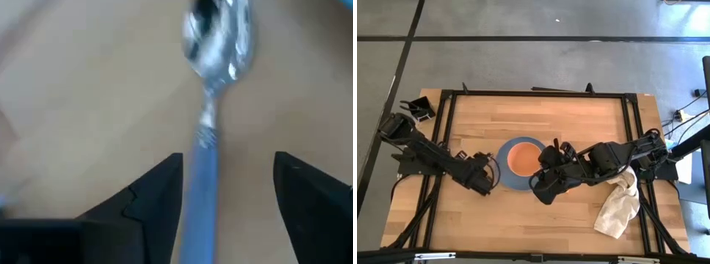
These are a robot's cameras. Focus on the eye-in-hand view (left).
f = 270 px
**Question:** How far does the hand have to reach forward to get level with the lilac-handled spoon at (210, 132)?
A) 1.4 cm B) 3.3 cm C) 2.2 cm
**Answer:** B

